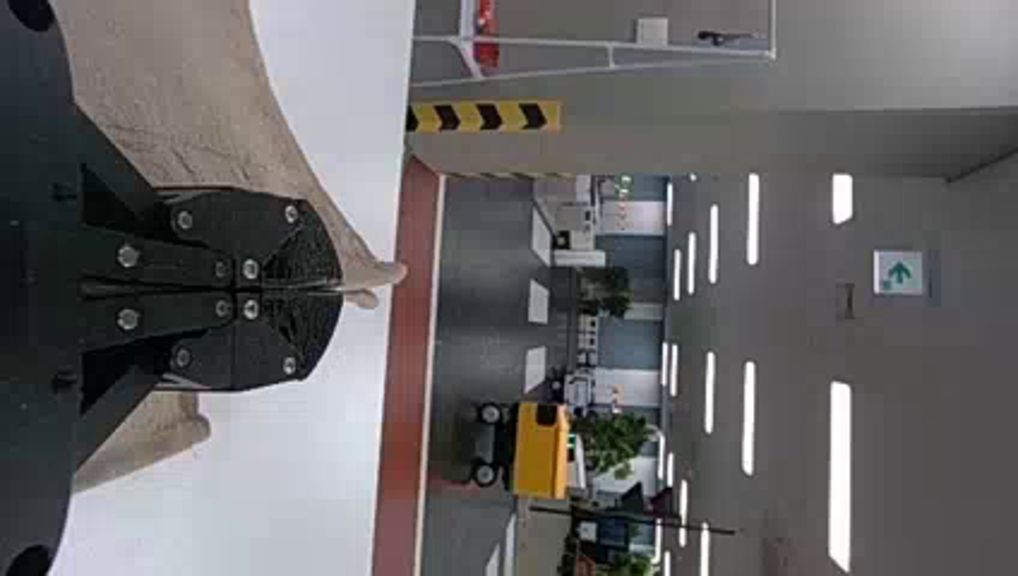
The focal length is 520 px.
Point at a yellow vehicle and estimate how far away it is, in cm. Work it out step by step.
Pixel: (531, 426)
Opposite edges: (519, 404), (519, 495)
Size in the image = 495 - 404 = 91 px
Actual size ≈ 70.4 cm
Depth = focal length · actual size / size in the image = 520 · 70.4 / 91 = 402.3 cm
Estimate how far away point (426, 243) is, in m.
3.19
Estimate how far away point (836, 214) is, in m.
3.85
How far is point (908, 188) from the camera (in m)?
2.96
